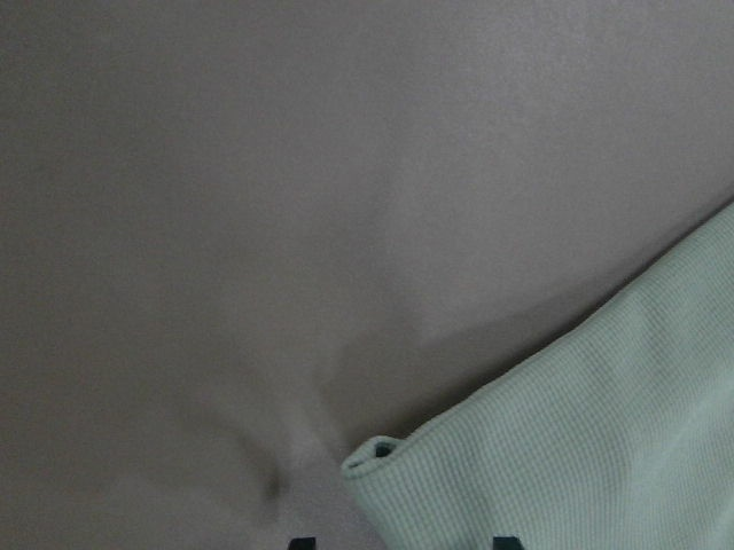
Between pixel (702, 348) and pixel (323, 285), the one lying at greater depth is pixel (702, 348).
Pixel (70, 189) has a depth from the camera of 14.4 centimetres.
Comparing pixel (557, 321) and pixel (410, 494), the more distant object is pixel (557, 321).
